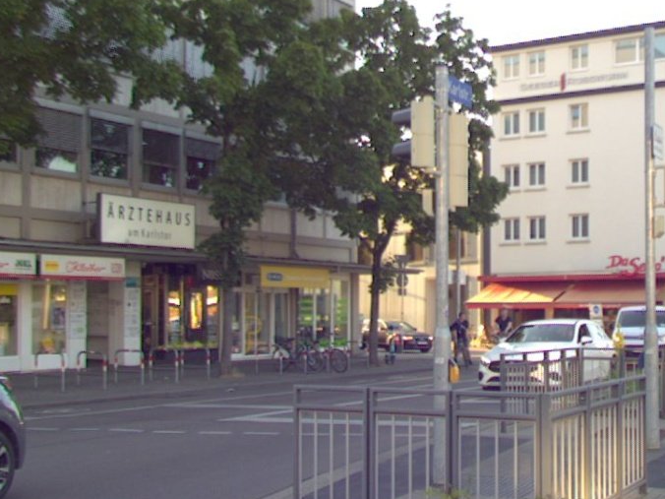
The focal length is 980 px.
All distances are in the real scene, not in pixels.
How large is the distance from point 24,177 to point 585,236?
106 ft

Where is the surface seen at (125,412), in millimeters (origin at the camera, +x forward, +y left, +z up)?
(19151, 3905, -3038)

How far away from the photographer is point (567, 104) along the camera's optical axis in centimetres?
5087

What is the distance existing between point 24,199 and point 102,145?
6117mm

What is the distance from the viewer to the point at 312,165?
3104 cm

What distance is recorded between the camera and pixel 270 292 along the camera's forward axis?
30.9 metres

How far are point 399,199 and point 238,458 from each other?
2012 centimetres

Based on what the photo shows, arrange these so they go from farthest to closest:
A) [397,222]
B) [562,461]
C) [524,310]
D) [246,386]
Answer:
1. [524,310]
2. [397,222]
3. [246,386]
4. [562,461]

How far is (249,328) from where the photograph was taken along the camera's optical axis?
117ft

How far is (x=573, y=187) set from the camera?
50953 millimetres

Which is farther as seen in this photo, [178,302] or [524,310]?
[524,310]

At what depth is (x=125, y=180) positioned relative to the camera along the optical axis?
94.3ft

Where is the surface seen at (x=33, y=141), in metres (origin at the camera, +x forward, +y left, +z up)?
(22.68, 6.53, 2.31)

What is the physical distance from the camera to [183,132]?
30493mm

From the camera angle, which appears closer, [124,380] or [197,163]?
[124,380]

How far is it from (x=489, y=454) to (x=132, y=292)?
19355 millimetres

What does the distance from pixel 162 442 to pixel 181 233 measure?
14998mm

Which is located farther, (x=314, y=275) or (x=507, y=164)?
(x=507, y=164)

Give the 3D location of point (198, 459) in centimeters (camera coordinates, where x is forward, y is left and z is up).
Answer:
(1104, 148, -227)

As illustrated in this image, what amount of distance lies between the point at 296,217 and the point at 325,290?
5.01 meters

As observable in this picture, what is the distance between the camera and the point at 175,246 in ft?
90.3

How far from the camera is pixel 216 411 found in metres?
18.6

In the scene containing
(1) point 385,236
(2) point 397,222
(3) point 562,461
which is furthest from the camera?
(1) point 385,236
